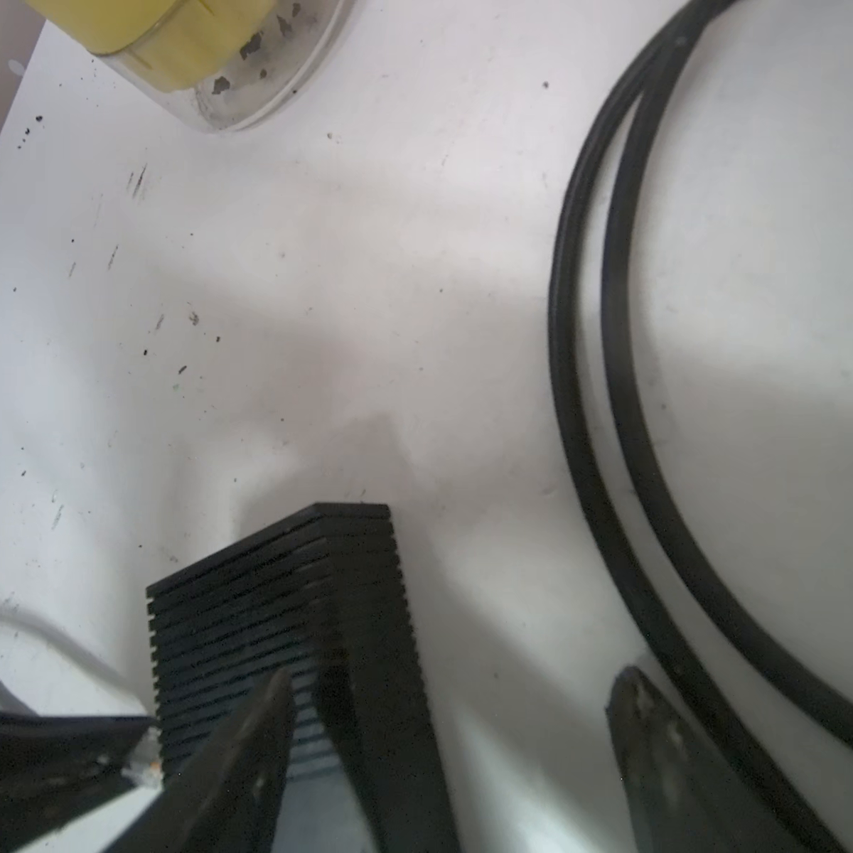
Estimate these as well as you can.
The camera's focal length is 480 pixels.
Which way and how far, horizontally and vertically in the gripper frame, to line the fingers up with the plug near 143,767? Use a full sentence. Aligning the claw with the plug near 143,767 in the gripper's own frame takes 9.1 cm to the left and 6.1 cm down.
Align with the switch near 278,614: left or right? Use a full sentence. Relative to the gripper, the switch near 278,614 is on the left.
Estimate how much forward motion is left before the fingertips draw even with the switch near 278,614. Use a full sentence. Looking down the gripper's axis, the fingertips are behind the switch near 278,614 by 1.8 cm.
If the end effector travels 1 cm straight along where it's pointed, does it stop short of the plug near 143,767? yes
